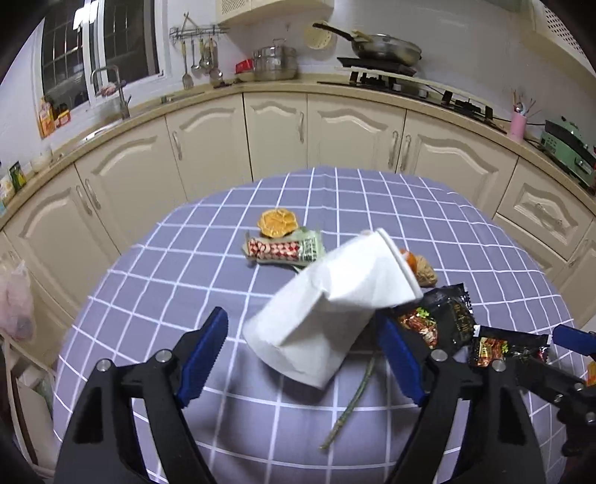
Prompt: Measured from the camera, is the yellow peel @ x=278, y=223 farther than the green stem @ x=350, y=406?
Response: yep

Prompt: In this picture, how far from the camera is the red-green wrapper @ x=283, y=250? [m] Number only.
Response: 0.187

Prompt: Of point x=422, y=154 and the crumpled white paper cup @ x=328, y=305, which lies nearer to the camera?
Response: crumpled white paper cup @ x=328, y=305

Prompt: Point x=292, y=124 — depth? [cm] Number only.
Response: 90.8

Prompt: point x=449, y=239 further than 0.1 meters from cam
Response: yep

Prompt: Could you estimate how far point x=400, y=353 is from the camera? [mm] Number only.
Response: 79

